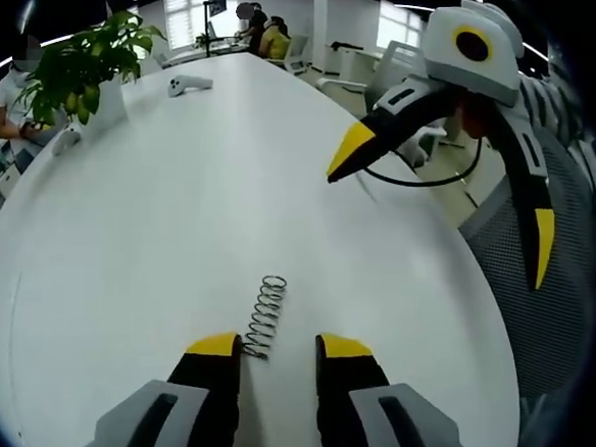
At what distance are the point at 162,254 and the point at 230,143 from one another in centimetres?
17.0

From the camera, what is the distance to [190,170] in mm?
218

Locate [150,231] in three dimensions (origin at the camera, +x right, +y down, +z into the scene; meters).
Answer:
(-0.133, 0.005, 0.163)

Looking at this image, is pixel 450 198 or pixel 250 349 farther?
pixel 450 198

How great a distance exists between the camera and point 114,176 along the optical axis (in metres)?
0.22

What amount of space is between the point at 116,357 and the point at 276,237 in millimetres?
160

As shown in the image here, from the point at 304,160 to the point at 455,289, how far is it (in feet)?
0.67

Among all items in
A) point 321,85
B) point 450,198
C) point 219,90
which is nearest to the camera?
point 219,90

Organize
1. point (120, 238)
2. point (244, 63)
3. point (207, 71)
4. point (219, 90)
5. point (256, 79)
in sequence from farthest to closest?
point (244, 63) > point (207, 71) > point (256, 79) > point (219, 90) > point (120, 238)

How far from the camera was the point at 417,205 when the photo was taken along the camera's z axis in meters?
0.20

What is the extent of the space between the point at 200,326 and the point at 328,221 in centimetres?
12.8

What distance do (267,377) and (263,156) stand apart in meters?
0.21

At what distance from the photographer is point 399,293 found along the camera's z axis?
14.2 centimetres

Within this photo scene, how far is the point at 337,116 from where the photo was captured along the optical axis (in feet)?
1.08

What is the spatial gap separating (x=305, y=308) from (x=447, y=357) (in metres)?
0.12

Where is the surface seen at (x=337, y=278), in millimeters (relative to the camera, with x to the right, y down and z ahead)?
(28, 39, 148)

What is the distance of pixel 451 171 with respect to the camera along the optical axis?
65.40 inches

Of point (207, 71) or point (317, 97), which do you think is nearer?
point (317, 97)

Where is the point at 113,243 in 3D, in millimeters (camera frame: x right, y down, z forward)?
(-175, 16, 150)

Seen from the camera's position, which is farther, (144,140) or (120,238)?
(144,140)

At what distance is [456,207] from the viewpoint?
1385 mm

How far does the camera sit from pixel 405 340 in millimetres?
120

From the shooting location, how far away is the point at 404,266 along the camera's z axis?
0.515 ft
